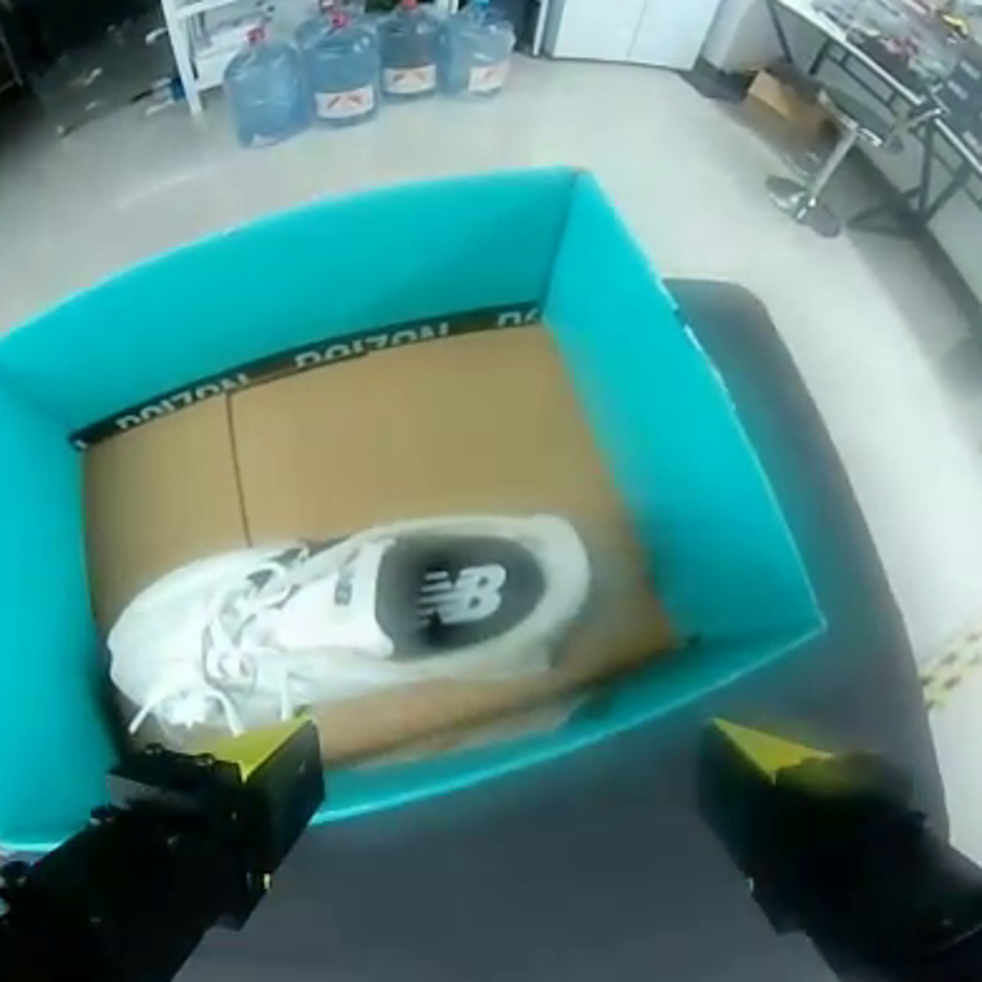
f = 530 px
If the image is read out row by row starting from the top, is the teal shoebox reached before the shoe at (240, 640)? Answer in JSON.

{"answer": "yes"}

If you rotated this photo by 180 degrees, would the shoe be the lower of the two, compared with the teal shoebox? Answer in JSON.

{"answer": "no"}

